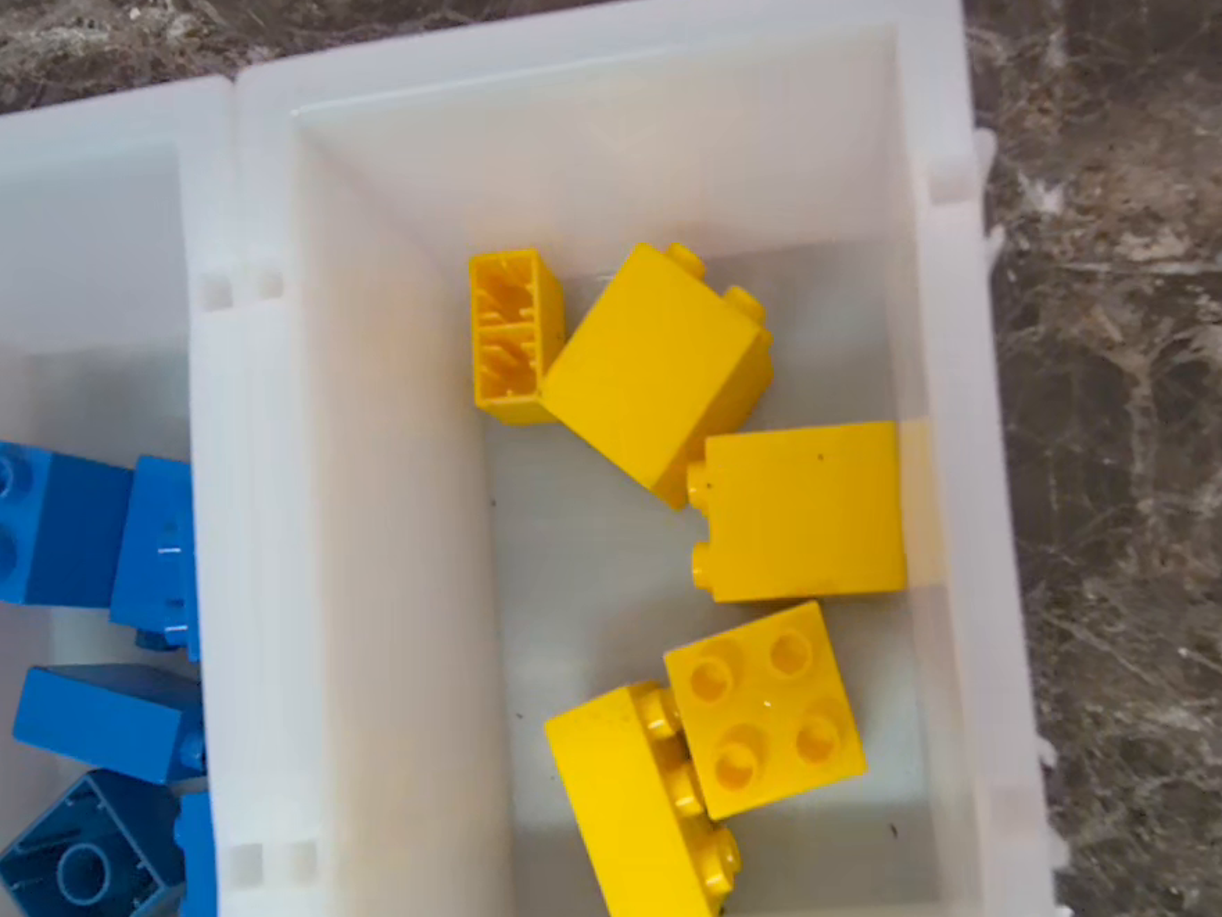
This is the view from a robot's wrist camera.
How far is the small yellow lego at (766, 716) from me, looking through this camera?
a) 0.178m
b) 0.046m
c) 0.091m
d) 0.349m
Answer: a
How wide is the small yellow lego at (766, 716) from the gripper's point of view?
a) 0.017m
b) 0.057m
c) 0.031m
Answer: c
